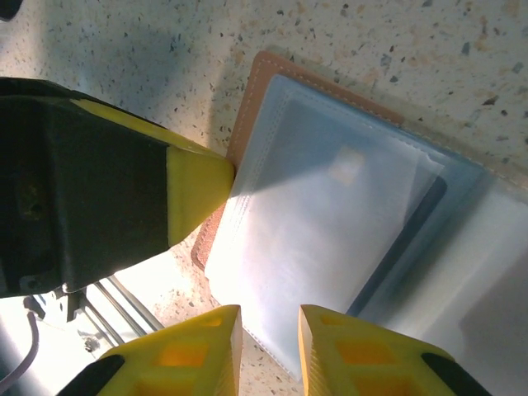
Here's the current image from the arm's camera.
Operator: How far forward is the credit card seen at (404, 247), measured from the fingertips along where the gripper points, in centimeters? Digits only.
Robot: 1.1
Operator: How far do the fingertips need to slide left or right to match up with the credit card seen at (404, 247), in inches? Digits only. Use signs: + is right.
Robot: 1.6
